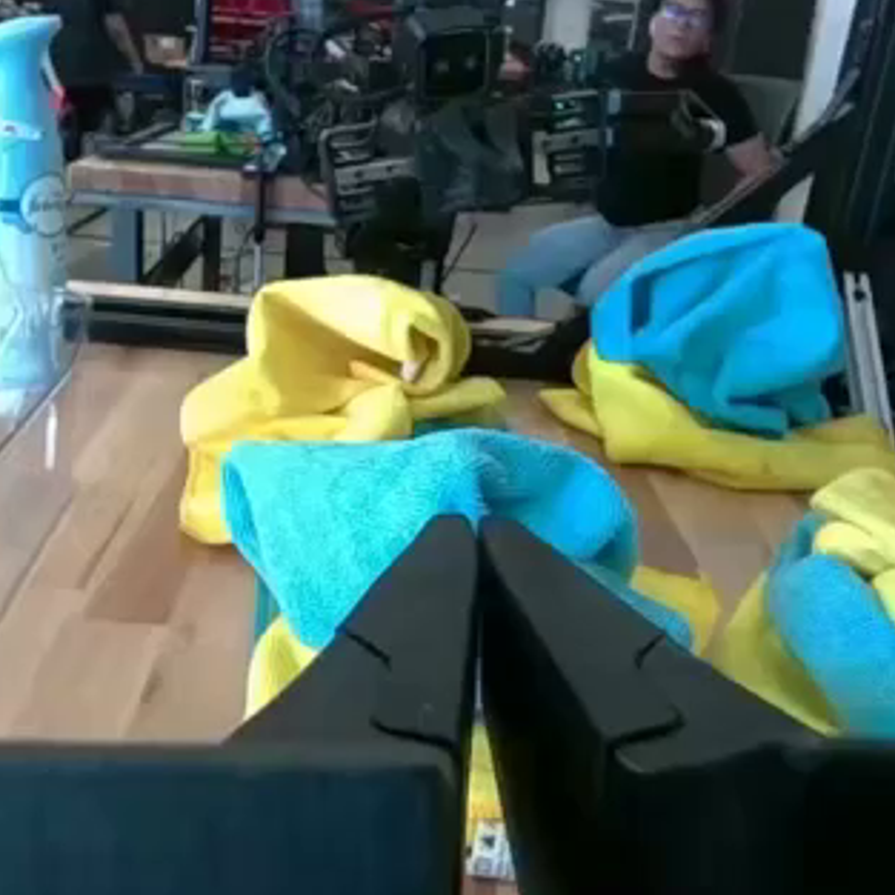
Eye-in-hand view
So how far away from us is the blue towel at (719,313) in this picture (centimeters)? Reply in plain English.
The distance from the camera to the blue towel at (719,313) is 61.1 cm.
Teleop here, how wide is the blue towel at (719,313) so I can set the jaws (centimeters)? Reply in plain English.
The blue towel at (719,313) is roughly 16.2 cm across.
